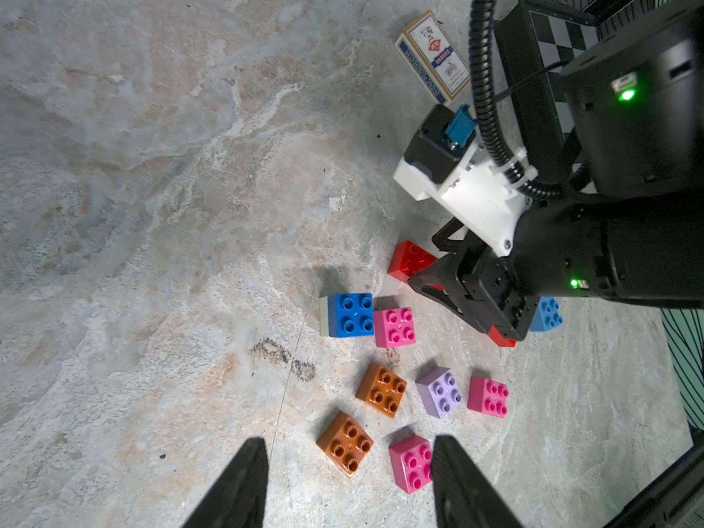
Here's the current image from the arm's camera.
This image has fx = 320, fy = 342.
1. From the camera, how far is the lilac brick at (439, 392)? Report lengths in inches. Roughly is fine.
about 12 in
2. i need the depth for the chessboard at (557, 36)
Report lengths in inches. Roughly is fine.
about 19 in
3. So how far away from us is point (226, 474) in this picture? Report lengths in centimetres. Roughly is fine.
about 8 cm
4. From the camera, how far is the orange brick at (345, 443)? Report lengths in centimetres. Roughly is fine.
about 25 cm
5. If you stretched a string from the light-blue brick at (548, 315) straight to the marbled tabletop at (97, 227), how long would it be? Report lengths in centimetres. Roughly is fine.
about 46 cm
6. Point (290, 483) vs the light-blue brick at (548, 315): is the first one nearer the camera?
yes
